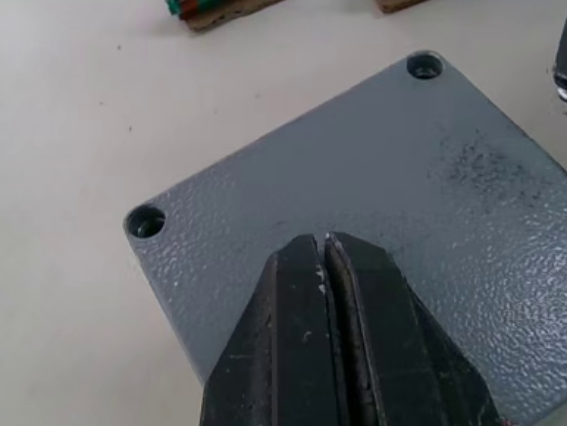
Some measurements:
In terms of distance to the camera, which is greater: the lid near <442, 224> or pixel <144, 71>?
Pixel <144, 71>
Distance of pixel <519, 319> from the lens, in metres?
~0.098 metres
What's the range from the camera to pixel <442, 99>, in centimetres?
~12.5 centimetres
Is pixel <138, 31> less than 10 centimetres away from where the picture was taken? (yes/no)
No
